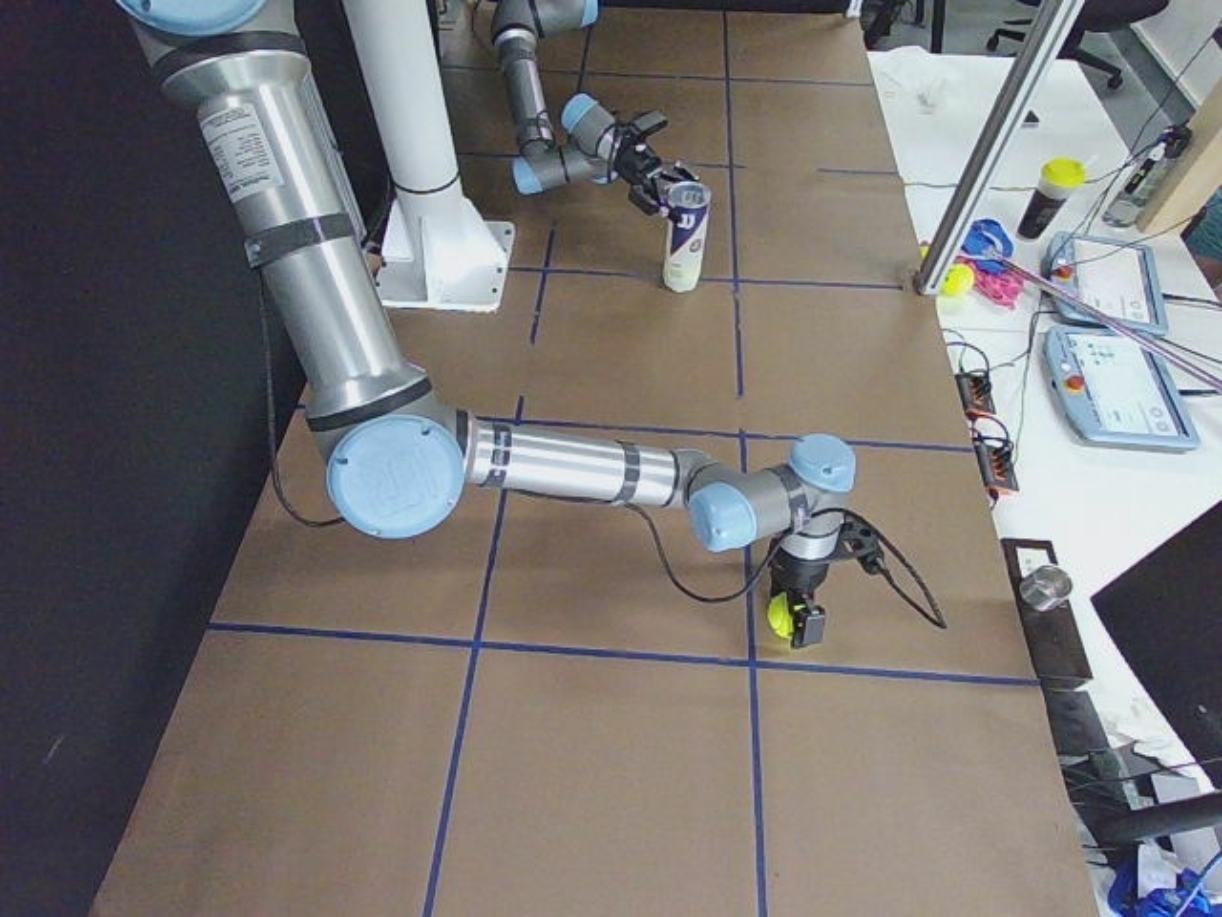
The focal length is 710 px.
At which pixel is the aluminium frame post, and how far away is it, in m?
(1045, 31), 1.021 m
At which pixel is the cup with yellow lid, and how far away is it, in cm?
(1058, 176), 156.4 cm
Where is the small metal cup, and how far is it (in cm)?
(1047, 587), 108.5 cm
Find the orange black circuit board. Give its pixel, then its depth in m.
(974, 386), 1.381 m
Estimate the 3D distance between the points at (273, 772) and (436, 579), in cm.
32.3
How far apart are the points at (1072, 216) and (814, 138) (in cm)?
66.9
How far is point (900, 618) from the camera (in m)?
1.046
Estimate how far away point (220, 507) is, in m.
1.218
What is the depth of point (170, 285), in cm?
100.9
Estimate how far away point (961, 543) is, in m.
1.116
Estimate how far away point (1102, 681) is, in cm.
109.0
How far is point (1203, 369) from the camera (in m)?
1.435
